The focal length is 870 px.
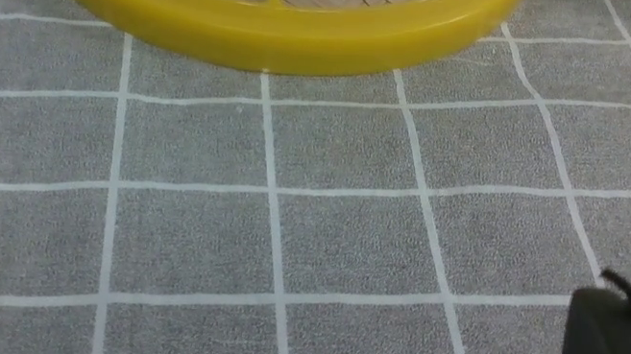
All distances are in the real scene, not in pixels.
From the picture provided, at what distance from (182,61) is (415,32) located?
0.082 metres

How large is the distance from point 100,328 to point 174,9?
117mm

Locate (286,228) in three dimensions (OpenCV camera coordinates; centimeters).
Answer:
(-0.9, 1.5, 25.6)

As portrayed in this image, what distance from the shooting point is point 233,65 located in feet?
0.976

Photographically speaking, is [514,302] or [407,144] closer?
[514,302]

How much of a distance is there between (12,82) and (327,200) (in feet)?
0.361

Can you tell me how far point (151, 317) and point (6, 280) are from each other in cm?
4.0

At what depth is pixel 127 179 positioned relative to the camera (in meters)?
0.259

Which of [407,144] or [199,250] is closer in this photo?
[199,250]

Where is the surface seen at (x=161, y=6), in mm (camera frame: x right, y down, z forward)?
(-52, -58, 291)

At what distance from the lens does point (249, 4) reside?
294 millimetres

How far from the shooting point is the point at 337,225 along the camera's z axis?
259 mm

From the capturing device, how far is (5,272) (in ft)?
0.761

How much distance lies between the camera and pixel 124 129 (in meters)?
0.273

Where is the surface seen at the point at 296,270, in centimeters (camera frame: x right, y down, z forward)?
(-0.5, 2.6, 24.7)

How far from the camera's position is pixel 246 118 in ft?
0.931

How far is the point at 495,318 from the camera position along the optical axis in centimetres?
24.6

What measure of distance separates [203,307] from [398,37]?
0.122 meters

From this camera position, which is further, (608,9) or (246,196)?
(608,9)

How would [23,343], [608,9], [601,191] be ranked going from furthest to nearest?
[608,9] > [601,191] > [23,343]

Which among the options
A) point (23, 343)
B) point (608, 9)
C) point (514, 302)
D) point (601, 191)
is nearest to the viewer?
point (23, 343)

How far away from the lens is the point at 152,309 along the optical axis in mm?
231
